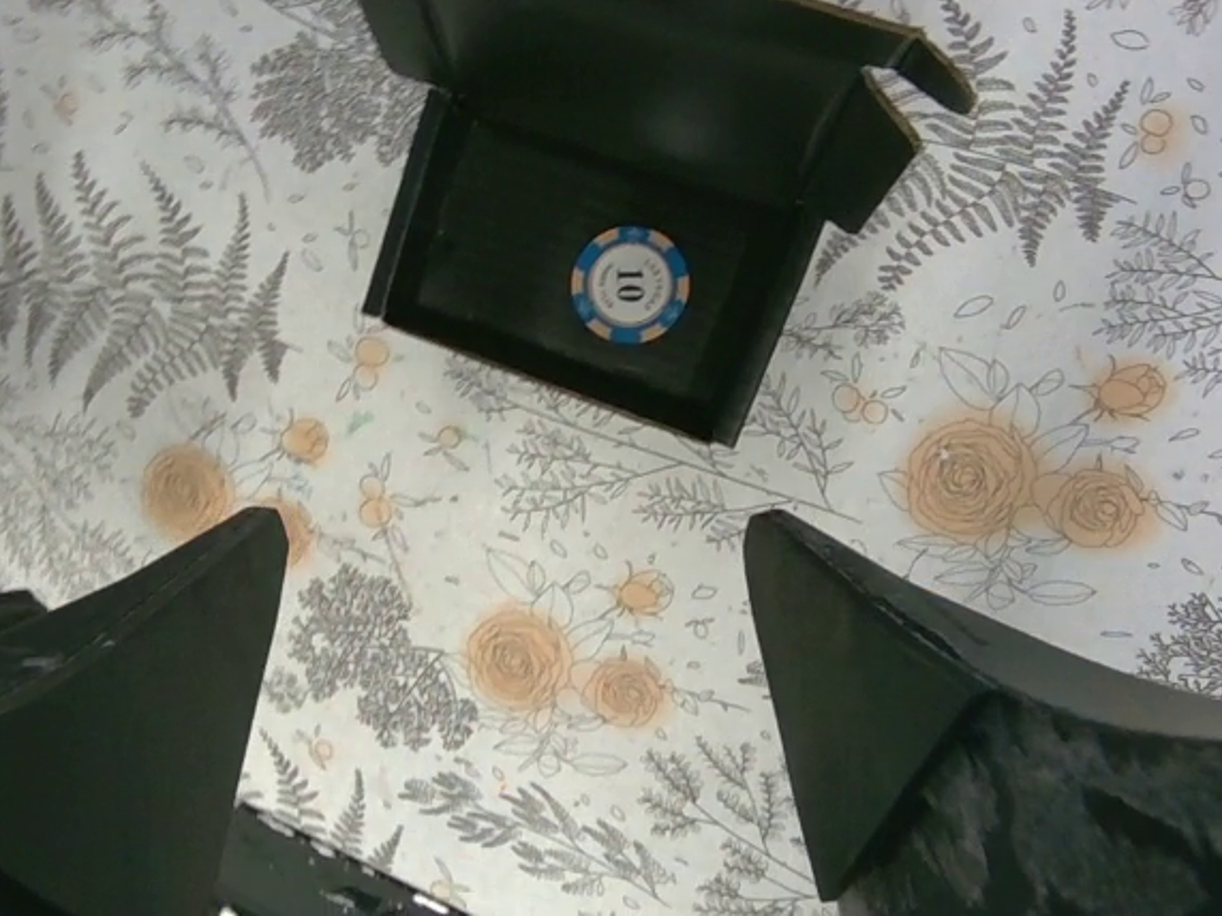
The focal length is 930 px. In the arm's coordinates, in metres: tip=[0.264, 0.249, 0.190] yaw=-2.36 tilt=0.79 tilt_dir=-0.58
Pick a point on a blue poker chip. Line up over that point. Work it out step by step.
Blue poker chip: pixel (632, 283)
Where the gripper would land: (622, 416)
Offset right in the image: about 0.002 m
Offset up in the image: about 0.043 m
Image right, in the arm's axes = (cos(yaw), sin(yaw)) = (cos(-2.36), sin(-2.36)) = (-0.710, -0.704)
Image up, in the arm's axes = (-sin(yaw), cos(yaw)) = (0.704, -0.710)
Move = offset right * image right + offset up * image up = 0.002 * (-0.710, -0.704) + 0.043 * (0.704, -0.710) = (0.029, -0.032) m
Target = tip + move = (0.264, 0.249) + (0.029, -0.032) = (0.293, 0.217) m
Length of the move = sqrt(0.029^2 + (-0.032)^2) = 0.043 m
Already lined up (within 0.02 m)? 0.043 >= 0.02, so no
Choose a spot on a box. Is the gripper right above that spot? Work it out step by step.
Box: pixel (664, 125)
Where the gripper would land: (622, 416)
Offset right in the image: about 0.015 m
Offset up in the image: about 0.088 m
Image right, in the arm's axes = (cos(yaw), sin(yaw)) = (cos(-2.36), sin(-2.36)) = (-0.710, -0.704)
Image up, in the arm's axes = (-sin(yaw), cos(yaw)) = (0.704, -0.710)
Move = offset right * image right + offset up * image up = 0.015 * (-0.710, -0.704) + 0.088 * (0.704, -0.710) = (0.051, -0.073) m
Target = tip + move = (0.264, 0.249) + (0.051, -0.073) = (0.315, 0.176) m
Length of the move = sqrt(0.051^2 + (-0.073)^2) = 0.089 m
Lined up (within 0.02 m)? 0.089 >= 0.02, so no
